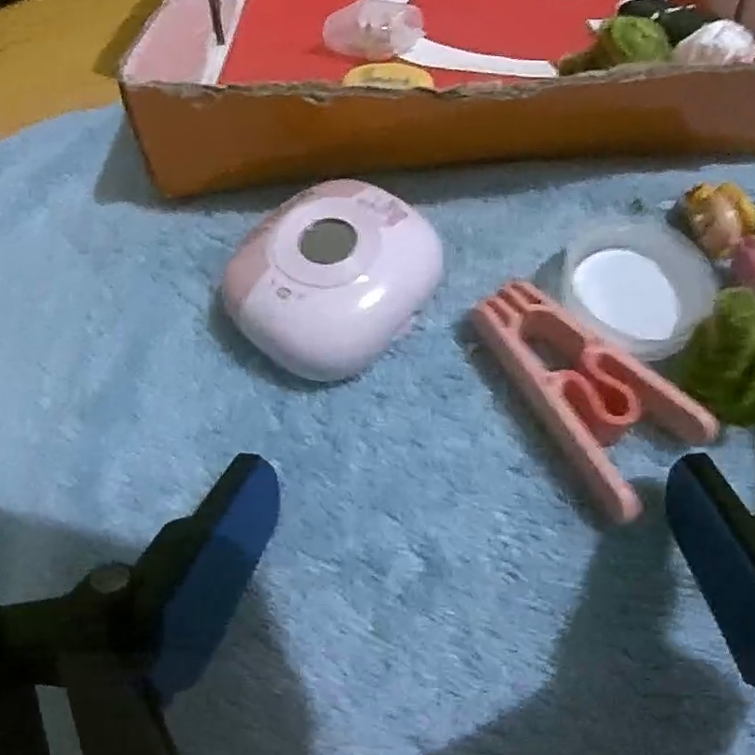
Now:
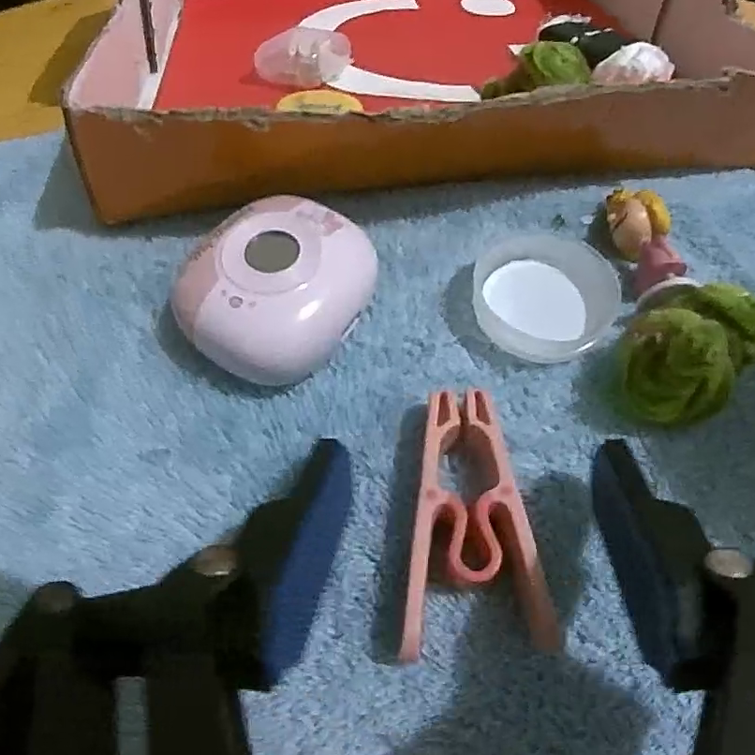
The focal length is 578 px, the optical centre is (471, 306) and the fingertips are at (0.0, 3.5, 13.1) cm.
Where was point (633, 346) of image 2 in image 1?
[720, 343]
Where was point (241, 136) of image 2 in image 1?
[302, 111]
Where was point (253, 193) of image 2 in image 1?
[316, 170]
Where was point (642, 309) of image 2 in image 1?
[730, 305]
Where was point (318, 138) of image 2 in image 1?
[384, 113]
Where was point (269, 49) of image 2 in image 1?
[338, 20]
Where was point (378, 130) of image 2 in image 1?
[446, 107]
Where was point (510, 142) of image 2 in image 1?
[585, 122]
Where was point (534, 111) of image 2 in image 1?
[611, 90]
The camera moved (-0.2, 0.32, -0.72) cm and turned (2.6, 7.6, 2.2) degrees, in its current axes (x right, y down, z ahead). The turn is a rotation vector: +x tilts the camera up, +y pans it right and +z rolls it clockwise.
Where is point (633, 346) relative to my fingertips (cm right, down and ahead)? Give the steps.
Same point in image 1: (720, 343)
Lens distortion: too large to triangulate
Depth by eye ≈ 13.8 cm
Right of the camera = (x - centre x) · depth / focal length = (633 - 471) · 13.8 / 578 = 3.9 cm
Down from the camera = (y - centre y) · depth / focal length = (346 - 306) · 13.8 / 578 = 1.0 cm
From the fingertips = (right, down, depth) - fingertips = (3.9, 1.0, 13.8) - (0.0, 3.5, 13.1) = (3.9, -2.5, 0.7) cm
Between the fingers? no
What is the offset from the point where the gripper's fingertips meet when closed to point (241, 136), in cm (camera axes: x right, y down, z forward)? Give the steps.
Same point in image 1: (302, 111)
Lens distortion: too large to triangulate
Depth by eye ≈ 13.8 cm
Right of the camera ≈ -6.0 cm
Down from the camera ≈ -4.5 cm
From the fingertips = (right, down, depth) - fingertips = (-6.0, -4.5, 13.8) - (0.0, 3.5, 13.1) = (-6.0, -8.0, 0.7) cm
Between the fingers? no
